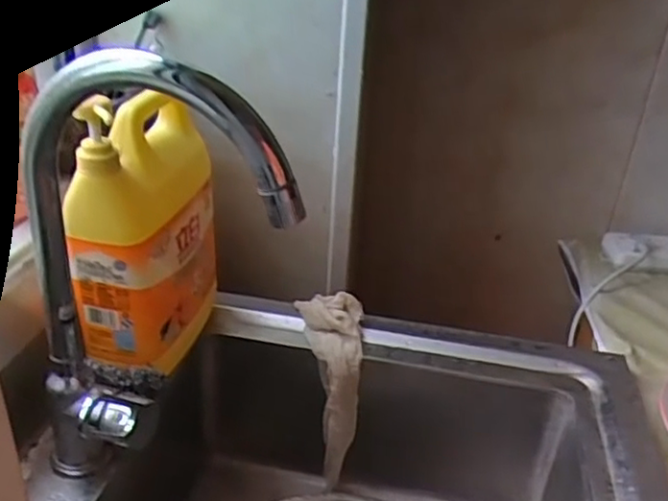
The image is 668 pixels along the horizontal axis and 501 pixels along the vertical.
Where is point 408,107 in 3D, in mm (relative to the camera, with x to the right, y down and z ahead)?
(132, -252, 1168)

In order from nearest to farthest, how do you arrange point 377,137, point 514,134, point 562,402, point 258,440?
point 562,402, point 258,440, point 514,134, point 377,137

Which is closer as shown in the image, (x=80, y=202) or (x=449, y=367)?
(x=80, y=202)

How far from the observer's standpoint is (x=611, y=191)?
1.251 meters

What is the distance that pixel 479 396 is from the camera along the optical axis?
0.738 meters

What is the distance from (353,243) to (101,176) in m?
0.724

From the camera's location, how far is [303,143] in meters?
0.914

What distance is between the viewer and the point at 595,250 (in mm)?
1099

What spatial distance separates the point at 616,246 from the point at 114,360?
0.774m

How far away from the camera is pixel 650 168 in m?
1.056

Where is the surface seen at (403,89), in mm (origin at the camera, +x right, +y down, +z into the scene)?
(119, -274, 1125)

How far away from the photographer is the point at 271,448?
83.1 cm

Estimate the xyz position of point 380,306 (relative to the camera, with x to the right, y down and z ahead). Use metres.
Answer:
(0.094, 0.113, 1.333)

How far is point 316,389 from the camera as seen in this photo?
779mm

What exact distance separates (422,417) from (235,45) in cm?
53.4

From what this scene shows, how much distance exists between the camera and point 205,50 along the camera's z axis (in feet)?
2.971

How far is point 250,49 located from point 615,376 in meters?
0.601

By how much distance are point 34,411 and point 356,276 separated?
0.759 m

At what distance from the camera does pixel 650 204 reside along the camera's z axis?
1.092m

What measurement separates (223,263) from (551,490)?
0.582 metres

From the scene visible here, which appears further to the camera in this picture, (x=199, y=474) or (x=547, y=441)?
(x=199, y=474)

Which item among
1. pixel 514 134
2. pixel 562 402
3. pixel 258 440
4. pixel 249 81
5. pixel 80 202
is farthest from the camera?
pixel 514 134

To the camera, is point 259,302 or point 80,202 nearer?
point 80,202
